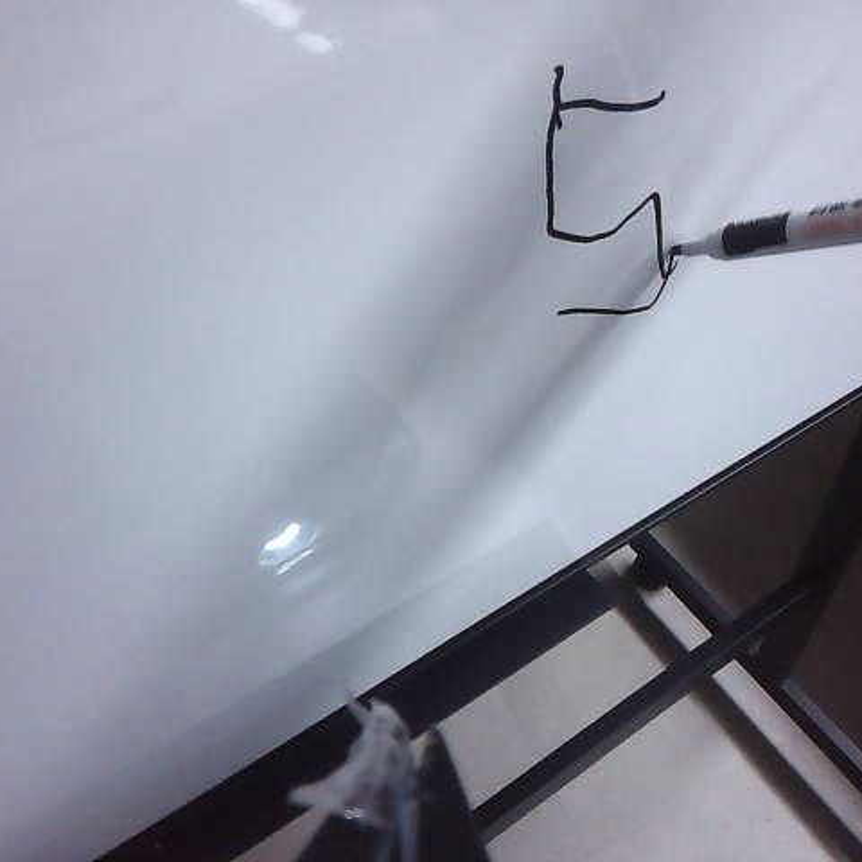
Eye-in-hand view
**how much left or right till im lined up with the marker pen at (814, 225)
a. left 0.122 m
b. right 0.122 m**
b.

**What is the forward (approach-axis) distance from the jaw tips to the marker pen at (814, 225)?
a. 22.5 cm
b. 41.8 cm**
a.

